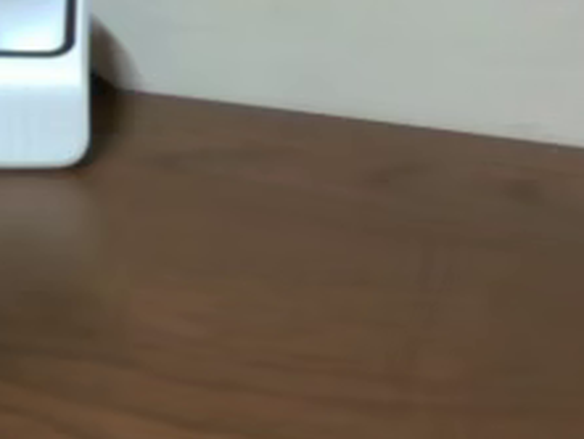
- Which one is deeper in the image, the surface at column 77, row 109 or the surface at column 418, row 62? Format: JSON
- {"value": "surface at column 418, row 62"}
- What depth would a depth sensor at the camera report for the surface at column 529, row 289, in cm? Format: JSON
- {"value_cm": 44.5}
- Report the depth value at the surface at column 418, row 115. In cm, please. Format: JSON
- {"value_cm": 59.2}
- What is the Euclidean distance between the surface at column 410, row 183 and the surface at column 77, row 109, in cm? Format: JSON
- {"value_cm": 20.4}
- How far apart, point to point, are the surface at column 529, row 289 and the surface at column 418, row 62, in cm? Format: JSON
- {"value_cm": 19.5}
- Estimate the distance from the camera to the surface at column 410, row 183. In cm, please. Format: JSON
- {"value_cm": 53.4}
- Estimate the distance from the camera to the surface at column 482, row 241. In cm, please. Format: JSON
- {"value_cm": 48.1}
